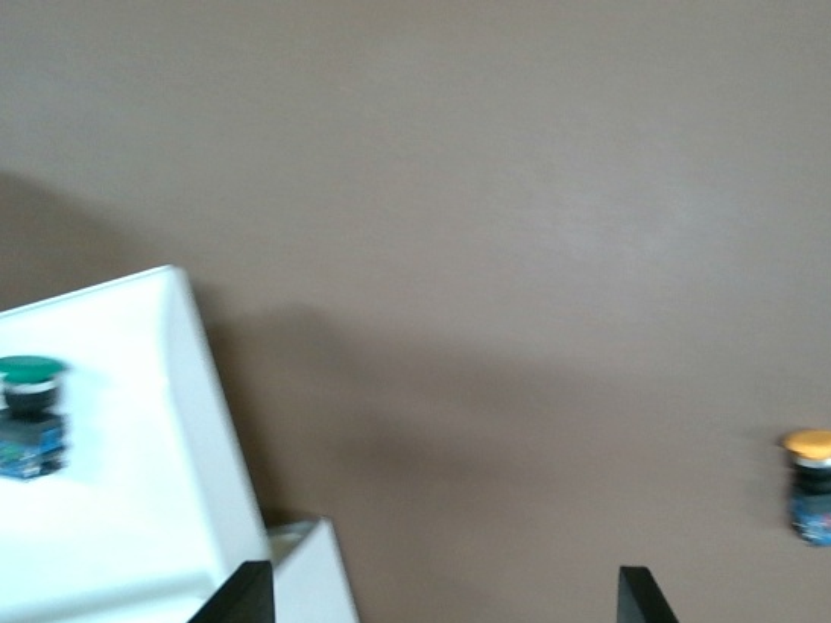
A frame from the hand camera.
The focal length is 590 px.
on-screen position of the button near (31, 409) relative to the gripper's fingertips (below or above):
Above.
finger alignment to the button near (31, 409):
29.8 centimetres left / 0.4 centimetres up.
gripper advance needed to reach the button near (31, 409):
23.5 centimetres.
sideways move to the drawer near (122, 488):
25.1 centimetres left.
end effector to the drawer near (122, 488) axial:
25.3 centimetres.
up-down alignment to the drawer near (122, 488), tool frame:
5.7 centimetres down.
